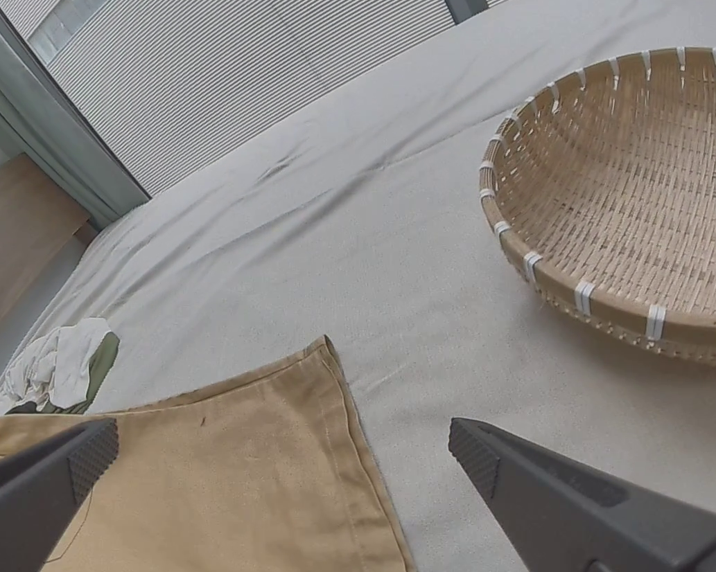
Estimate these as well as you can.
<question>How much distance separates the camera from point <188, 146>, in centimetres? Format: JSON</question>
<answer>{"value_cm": 116.4}</answer>
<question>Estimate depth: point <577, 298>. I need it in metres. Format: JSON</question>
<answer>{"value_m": 0.158}</answer>
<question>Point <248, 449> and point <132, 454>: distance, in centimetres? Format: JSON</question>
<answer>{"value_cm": 15.8}</answer>
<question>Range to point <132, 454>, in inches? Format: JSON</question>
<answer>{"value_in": 12.3}</answer>
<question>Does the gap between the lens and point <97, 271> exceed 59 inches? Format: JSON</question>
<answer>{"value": false}</answer>
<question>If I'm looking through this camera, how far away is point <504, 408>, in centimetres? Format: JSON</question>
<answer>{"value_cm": 21.0}</answer>
